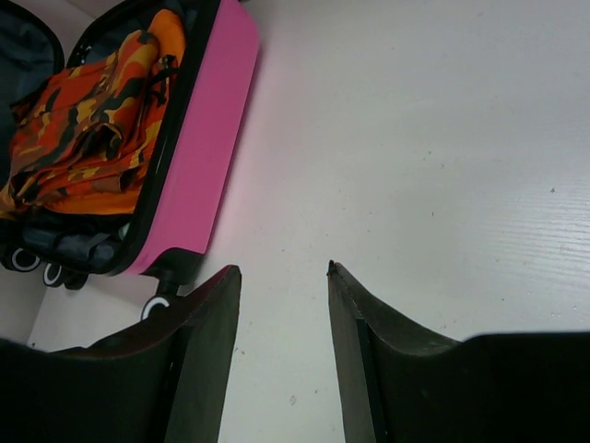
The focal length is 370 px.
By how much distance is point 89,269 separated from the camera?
40.5cm

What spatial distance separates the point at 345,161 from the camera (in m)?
0.38

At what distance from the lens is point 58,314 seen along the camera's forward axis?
2.166 ft

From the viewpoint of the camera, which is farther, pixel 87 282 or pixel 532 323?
pixel 87 282

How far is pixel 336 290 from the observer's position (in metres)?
0.11

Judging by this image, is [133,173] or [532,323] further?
[133,173]

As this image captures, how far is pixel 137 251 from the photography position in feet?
1.23

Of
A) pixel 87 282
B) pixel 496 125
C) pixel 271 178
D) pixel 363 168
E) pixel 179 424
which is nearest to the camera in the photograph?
pixel 179 424

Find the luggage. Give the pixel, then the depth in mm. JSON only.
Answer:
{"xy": [207, 120], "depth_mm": 427}

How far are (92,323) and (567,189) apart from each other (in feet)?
2.11

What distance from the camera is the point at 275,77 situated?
48.8 cm

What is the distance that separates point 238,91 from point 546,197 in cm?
36.2

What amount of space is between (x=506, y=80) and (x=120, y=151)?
1.399ft

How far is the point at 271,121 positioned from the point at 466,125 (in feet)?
0.78

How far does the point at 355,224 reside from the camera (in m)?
0.35

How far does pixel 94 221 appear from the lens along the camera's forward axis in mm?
554

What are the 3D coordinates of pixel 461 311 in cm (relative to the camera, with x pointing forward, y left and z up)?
(27.6, -12.6, -6.6)

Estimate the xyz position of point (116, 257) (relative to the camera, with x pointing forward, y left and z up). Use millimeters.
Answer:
(370, 184, -34)
